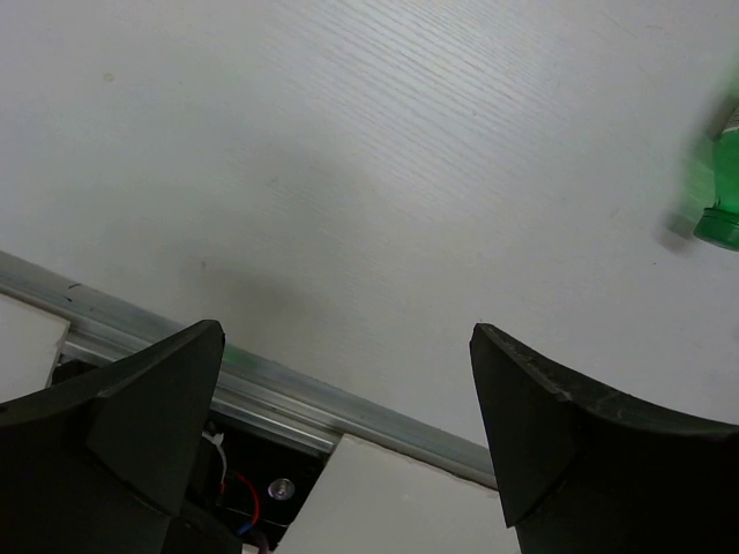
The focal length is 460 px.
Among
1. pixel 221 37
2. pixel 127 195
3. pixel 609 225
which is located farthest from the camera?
pixel 609 225

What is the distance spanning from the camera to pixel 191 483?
271mm

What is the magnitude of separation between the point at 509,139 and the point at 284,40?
15.2 cm

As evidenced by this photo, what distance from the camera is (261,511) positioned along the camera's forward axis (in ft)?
1.15

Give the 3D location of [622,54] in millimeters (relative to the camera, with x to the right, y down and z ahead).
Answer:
(165, -143, 282)

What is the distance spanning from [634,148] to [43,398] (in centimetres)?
34.3

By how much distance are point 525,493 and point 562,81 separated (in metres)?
0.27

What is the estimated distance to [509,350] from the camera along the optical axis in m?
0.12

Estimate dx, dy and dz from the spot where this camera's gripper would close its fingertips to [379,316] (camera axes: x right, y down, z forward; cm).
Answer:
(1.8, 0.8, 17.1)

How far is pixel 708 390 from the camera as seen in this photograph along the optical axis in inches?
14.24

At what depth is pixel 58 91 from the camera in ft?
0.86

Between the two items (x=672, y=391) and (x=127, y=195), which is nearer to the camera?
(x=127, y=195)

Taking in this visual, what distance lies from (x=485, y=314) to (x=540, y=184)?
0.10m

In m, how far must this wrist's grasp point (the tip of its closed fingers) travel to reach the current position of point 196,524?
0.15

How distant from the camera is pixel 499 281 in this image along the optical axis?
1.049 feet

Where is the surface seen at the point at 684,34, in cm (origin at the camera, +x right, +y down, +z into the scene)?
(20.3, -15.5, 28.1)

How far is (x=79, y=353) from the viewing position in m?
0.31

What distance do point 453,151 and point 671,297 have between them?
20.1cm

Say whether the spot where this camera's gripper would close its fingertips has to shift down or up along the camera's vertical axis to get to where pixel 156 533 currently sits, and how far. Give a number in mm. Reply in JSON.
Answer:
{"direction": "down", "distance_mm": 42}

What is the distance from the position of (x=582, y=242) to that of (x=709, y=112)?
11.5cm

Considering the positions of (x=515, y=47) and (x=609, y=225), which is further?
(x=609, y=225)

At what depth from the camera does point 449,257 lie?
0.31 meters

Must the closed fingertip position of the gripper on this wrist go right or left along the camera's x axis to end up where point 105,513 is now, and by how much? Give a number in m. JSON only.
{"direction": "left", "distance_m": 0.042}

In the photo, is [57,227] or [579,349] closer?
[57,227]

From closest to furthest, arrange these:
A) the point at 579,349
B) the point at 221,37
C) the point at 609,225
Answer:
the point at 221,37, the point at 609,225, the point at 579,349

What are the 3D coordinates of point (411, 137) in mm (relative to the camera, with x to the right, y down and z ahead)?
(32, -91, 286)

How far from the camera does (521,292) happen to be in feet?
1.06
